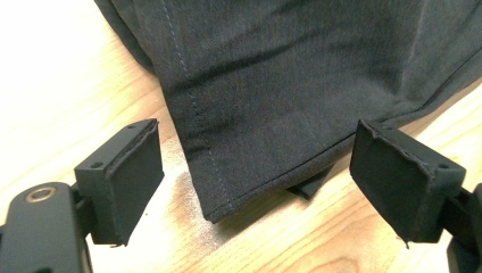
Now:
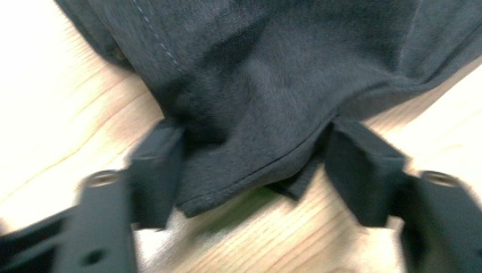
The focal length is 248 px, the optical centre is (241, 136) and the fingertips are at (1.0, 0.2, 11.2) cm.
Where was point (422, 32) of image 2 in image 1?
[421, 60]
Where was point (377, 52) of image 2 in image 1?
[383, 76]
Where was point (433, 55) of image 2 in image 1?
[430, 81]
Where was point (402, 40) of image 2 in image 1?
[404, 65]
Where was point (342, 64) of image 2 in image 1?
[352, 87]
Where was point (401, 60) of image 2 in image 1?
[403, 83]
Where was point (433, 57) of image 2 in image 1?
[430, 83]
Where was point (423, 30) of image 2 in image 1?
[422, 58]
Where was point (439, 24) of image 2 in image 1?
[435, 54]
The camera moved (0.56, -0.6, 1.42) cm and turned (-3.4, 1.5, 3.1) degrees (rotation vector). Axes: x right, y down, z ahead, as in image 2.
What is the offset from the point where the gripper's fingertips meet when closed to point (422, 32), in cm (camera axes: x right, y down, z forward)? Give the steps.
Match in image 1: (421, 60)
Lens distortion: small, but the shift is too small to rely on once the turn is undone
Estimated depth ≈ 11.5 cm
Right of the camera = (x - centre x) × depth / focal length = (422 - 241) × 11.5 / 248 = 8.4 cm
Down from the camera = (y - centre y) × depth / focal length = (32 - 136) × 11.5 / 248 = -4.8 cm
From the fingertips = (right, down, depth) - fingertips = (8.4, -4.8, 11.5) - (1.0, 0.2, 11.2) = (7.4, -5.0, 0.3) cm
Between the fingers? no
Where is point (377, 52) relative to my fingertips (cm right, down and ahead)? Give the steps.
Match in image 1: (383, 76)
Lens distortion: small
Without the rotation = (383, 76) rotated by (3.4, -1.5, -3.1) degrees = (373, 54)
Shift in x = 373 - 377 = -4 px, too small to triangulate
Estimated depth ≈ 10.5 cm
Right of the camera = (x - centre x) × depth / focal length = (377 - 241) × 10.5 / 248 = 5.8 cm
Down from the camera = (y - centre y) × depth / focal length = (52 - 136) × 10.5 / 248 = -3.6 cm
From the fingertips = (right, down, depth) - fingertips = (5.8, -3.6, 10.5) - (1.0, 0.2, 11.2) = (4.8, -3.8, -0.7) cm
Between the fingers? no
